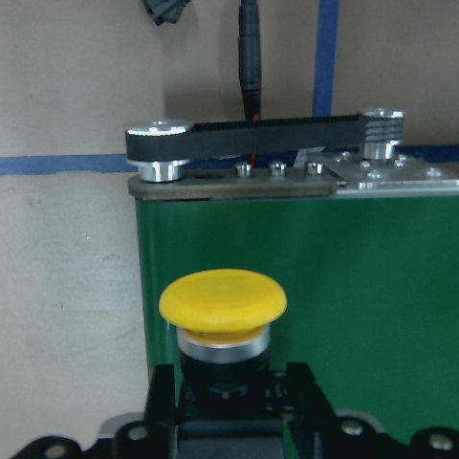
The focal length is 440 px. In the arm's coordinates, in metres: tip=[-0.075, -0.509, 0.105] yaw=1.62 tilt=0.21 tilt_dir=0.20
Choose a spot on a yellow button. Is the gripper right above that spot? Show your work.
Yellow button: pixel (214, 300)
Where the gripper would land: (210, 270)
Error right in the picture ≈ -0.006 m
Error up in the picture ≈ 0.041 m (measured in the arm's xy plane; from this camera angle, the point appears below the landing spot)
Picture right, in the arm's axes = (cos(yaw), sin(yaw)) = (cos(1.62), sin(1.62)) = (-0.049, 0.999)
Picture up, in the arm's axes = (-sin(yaw), cos(yaw)) = (-0.999, -0.049)
Move = error right × picture right + error up × picture up = -0.006 × (-0.049, 0.999) + 0.041 × (-0.999, -0.049) = (-0.041, -0.008) m
Target = tip + move = (-0.075, -0.509) + (-0.041, -0.008) = (-0.116, -0.517) m
Distance to move = √((-0.041)² + (-0.008)²) = 0.042 m
Lined up (within 0.02 m)? 0.042 ≥ 0.02, so no
